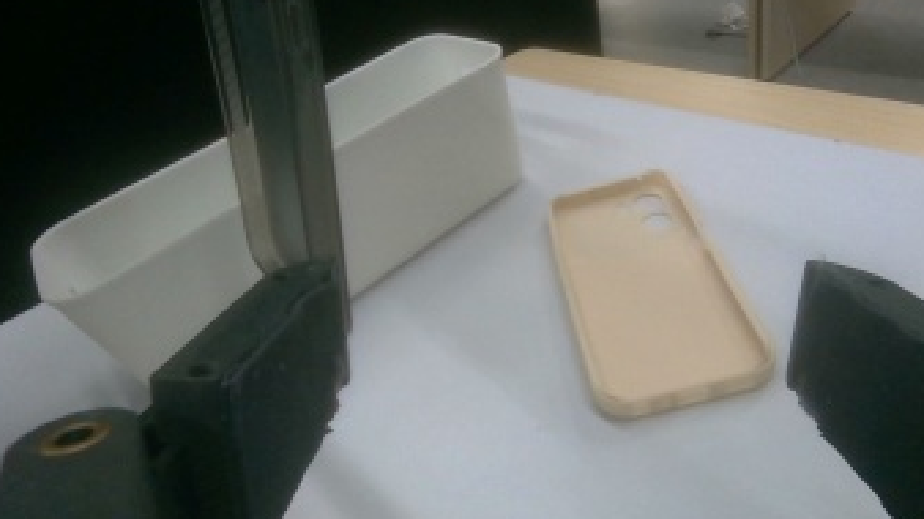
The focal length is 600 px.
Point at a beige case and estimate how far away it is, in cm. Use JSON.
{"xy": [676, 348], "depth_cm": 28.0}
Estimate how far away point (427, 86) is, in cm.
43.6
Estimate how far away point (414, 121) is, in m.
0.341
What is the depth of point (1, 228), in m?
0.825
